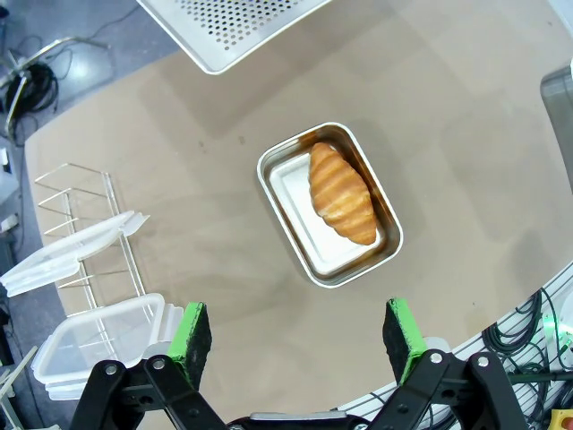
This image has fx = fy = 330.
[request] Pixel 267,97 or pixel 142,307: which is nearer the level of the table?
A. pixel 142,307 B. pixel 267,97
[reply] B.
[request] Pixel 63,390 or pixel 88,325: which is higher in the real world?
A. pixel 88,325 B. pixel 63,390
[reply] B.
